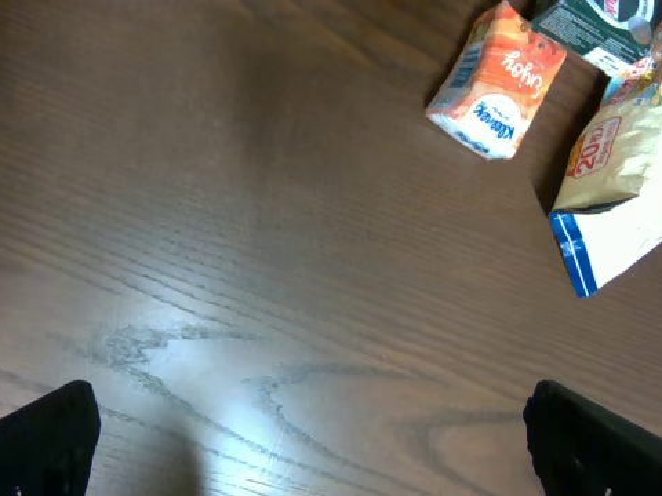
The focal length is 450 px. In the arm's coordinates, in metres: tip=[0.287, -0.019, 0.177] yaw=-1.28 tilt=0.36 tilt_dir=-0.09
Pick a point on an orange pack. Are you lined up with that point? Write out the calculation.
Orange pack: at (484, 105)
Spot straight below the gripper: (263, 268)
Offset right in the picture ≈ 0.119 m
Offset up in the picture ≈ 0.096 m
Picture right, in the arm's axes = (cos(yaw), sin(yaw)) = (cos(-1.28), sin(-1.28)) = (0.287, -0.958)
Picture up, in the arm's axes = (-sin(yaw), cos(yaw)) = (0.958, 0.287)
Move = offset right × picture right + offset up × picture up = 0.119 × (0.287, -0.958) + 0.096 × (0.958, 0.287) = (0.126, -0.086) m
Target = tip + move = (0.287, -0.019) + (0.126, -0.086) = (0.413, -0.105) m
Length of the move = √(0.126² + (-0.086)²) = 0.153 m
Lined up (within 0.02 m)? 0.153 ≥ 0.02, so no
